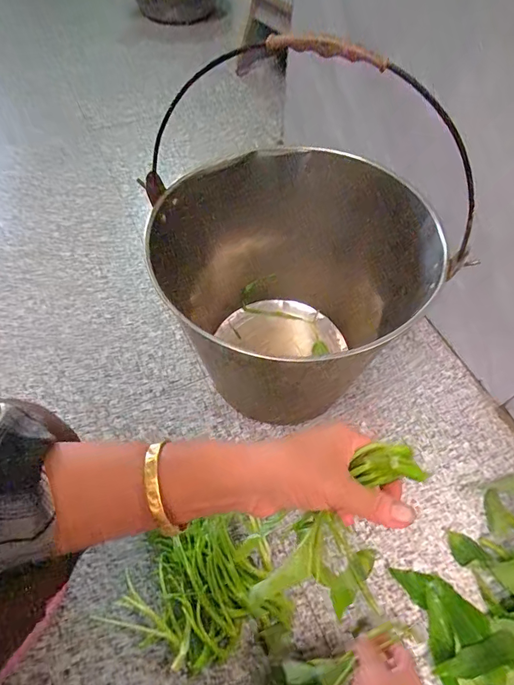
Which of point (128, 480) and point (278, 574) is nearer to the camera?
point (128, 480)

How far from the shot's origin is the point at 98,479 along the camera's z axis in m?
0.248

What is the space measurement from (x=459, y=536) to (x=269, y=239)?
0.521 m

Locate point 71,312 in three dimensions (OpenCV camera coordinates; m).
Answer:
(-0.344, -0.055, 0.755)

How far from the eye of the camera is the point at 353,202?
2.059 ft

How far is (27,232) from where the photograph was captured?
2.848ft

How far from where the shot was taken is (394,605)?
515mm

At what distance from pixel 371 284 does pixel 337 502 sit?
529 millimetres

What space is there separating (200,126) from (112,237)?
45.7 cm

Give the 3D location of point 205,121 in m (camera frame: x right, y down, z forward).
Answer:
(-0.138, -0.592, 1.091)

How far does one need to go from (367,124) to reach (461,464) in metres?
0.808

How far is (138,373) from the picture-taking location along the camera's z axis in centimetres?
69.0

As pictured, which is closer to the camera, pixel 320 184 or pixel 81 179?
pixel 320 184

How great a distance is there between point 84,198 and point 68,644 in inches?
34.04

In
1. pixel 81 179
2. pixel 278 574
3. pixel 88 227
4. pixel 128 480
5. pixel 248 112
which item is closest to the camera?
pixel 128 480

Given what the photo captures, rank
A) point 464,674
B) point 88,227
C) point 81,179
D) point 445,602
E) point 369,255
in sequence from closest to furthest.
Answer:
point 464,674 → point 445,602 → point 369,255 → point 88,227 → point 81,179

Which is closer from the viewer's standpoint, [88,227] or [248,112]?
[88,227]

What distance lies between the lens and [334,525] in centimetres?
32.7

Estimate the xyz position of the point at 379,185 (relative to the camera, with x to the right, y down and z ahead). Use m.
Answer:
(0.178, -0.229, 0.595)

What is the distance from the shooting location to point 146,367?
699 mm

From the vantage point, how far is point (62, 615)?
1.642 feet

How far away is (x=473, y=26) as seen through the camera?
509mm

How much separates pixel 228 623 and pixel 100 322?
20.44 inches
